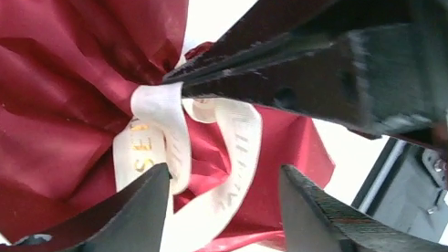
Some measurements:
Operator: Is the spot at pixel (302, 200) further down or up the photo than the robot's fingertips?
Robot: Down.
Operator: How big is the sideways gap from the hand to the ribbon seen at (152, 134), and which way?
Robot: Left by 3.2 cm.
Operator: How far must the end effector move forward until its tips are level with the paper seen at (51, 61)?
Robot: 5.6 cm.
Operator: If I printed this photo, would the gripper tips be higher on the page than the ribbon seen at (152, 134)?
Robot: No.
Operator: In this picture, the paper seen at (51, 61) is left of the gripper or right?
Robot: Left.
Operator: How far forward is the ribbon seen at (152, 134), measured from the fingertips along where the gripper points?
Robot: 3.3 cm.
